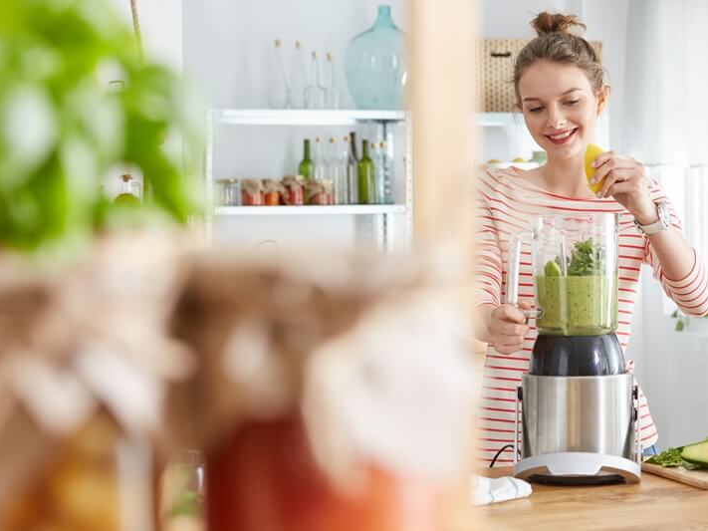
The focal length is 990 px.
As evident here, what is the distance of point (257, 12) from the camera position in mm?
4493

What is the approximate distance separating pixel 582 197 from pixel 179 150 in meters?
0.98

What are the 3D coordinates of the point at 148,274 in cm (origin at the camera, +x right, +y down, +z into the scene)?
(-6, 0, 30)

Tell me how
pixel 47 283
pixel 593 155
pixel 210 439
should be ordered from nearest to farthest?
pixel 47 283 → pixel 210 439 → pixel 593 155

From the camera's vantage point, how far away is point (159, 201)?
0.34 m

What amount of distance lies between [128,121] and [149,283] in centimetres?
6

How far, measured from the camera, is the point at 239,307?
31 centimetres

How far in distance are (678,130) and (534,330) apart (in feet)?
7.52

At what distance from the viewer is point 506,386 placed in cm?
223

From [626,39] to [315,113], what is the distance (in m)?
1.56

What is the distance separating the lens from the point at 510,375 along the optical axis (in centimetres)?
222

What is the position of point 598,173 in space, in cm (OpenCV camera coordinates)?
(51, -19, 208)

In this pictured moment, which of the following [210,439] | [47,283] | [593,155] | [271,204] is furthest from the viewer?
[271,204]

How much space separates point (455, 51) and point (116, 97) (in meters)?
0.13

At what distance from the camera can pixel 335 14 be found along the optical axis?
4570 millimetres

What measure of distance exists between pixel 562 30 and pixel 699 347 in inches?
90.7

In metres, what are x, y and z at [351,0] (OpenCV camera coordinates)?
(-0.01, -1.23, 4.58)

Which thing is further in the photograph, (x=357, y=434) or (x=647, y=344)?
(x=647, y=344)

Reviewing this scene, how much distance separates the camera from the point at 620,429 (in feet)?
5.40

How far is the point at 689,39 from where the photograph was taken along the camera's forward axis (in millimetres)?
4158

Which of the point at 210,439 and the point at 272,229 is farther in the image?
the point at 272,229

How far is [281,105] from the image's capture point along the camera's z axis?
14.5 feet
